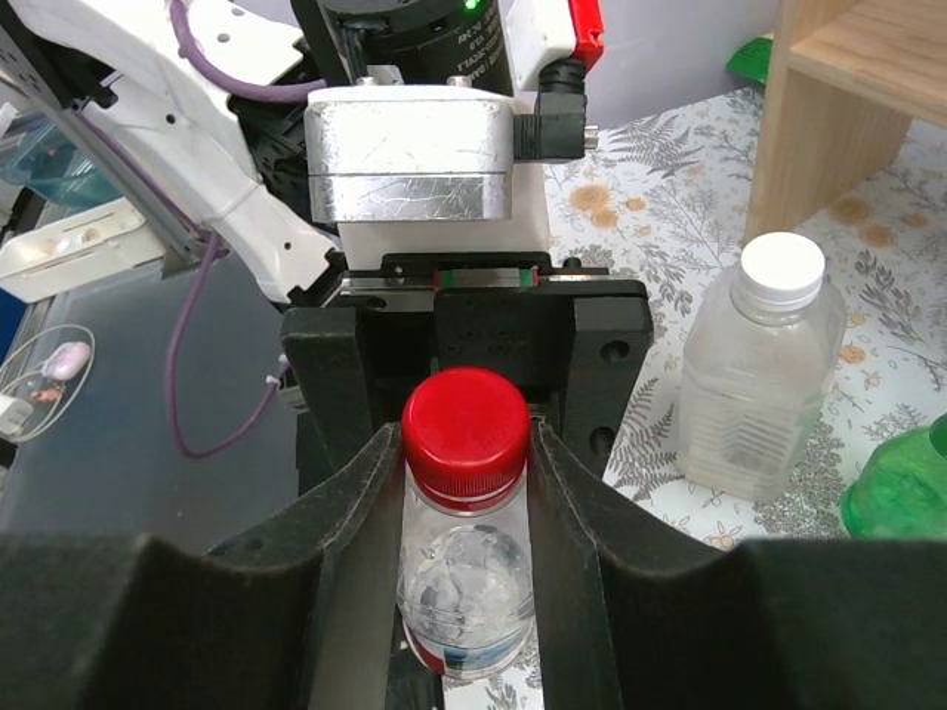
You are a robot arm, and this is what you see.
> When the gripper slides sideways to push the white cap located at (780, 274), which side of the gripper leads, left or right, from the camera's view?
right
> After a left-right mirror of this image, would the white cap located at (780, 274) sit in the left or right half?
left
> If the gripper ignored the item closer to the image's top edge, which of the small green bottle located at (898, 494) or the white cap located at (780, 274) would it pick?
the small green bottle
> Suppose the picture is shown in a mirror. Does the small green bottle located at (898, 494) then appear on the left?
yes
